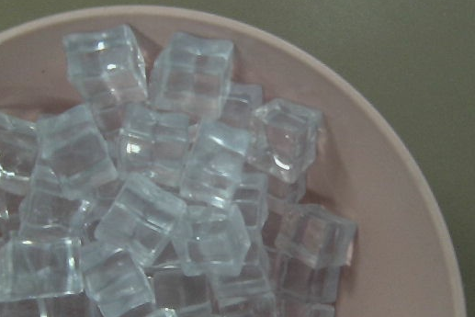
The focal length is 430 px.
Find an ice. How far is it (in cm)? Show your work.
Location: (192, 70)
Opposite edges: (153, 70), (229, 83)
Apparent span = √((229 − 153)² + (83 − 70)²) = 77 px
True span ≈ 2.9 cm
Distance = focal length × true span ÷ apparent span = 430 × 2.9 ÷ 77 = 16.2 cm
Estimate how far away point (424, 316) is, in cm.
14.5
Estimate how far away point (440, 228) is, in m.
0.134
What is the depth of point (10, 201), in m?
0.157
